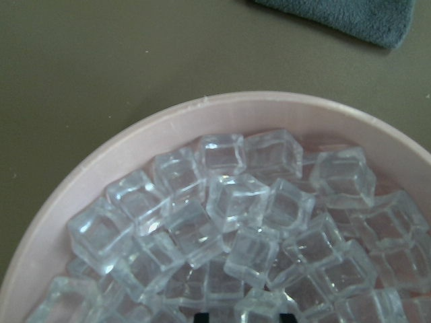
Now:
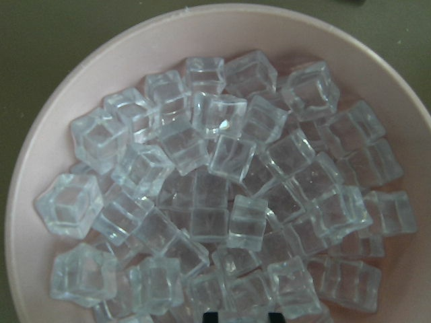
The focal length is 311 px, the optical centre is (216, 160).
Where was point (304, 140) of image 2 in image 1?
[333, 228]
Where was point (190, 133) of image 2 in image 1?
[204, 219]
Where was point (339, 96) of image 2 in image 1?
[374, 181]
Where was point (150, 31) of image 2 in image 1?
[162, 123]
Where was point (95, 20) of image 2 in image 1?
[99, 68]
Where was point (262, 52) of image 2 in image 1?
[287, 131]
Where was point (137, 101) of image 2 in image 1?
[143, 185]
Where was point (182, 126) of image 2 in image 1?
[194, 210]
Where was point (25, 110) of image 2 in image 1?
[21, 168]
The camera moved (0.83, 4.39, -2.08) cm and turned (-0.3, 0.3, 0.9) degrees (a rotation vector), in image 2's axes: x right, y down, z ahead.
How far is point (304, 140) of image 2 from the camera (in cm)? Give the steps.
Same point in image 1: (333, 228)
Lens distortion: small
Without the rotation = (333, 228) rotated by (0.3, -0.3, -0.9) degrees = (332, 224)
Shift in y = 224 - 140 = 84 px
Pixels from centre = 224 - 160 = 64 px
Depth = (focal length × move down - pixels from centre × move ahead) / shift = (311 × 4.39 - 64 × (-2.08)) / 84 = (1365.29 - (-133.12)) / 84 = 1498.41 / 84 = 17.8 cm
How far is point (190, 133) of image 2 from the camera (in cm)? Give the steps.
Same point in image 1: (204, 219)
Lens distortion: small
Without the rotation = (204, 219) rotated by (0.3, -0.3, -0.9) degrees = (203, 218)
Shift in y = 218 - 133 = 85 px
Pixels from centre = 218 - 160 = 58 px
Depth = (focal length × move down - pixels from centre × move ahead) / shift = (311 × 4.39 - 58 × (-2.08)) / 85 = (1365.29 - (-120.64)) / 85 = 1485.93 / 85 = 17.5 cm
